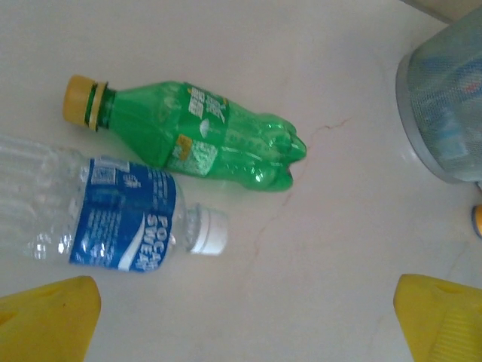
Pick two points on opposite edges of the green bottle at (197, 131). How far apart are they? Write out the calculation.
True size ≈ 15.9 cm
Endpoints: (65, 97), (301, 159)
Apparent size = √((301 − 65)² + (159 − 97)²) = 244 px
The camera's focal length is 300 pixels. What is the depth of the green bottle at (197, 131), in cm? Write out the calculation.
Distance from the camera = focal length × true size / apparent size = 300 × 15.9 / 244 = 19.5 cm
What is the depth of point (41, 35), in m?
0.20
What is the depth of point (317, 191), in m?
0.30
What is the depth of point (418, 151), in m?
0.39
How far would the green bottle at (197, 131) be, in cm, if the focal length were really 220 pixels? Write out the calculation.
Distance from the camera = focal length × true size / apparent size = 220 × 15.9 / 244 = 14.3 cm
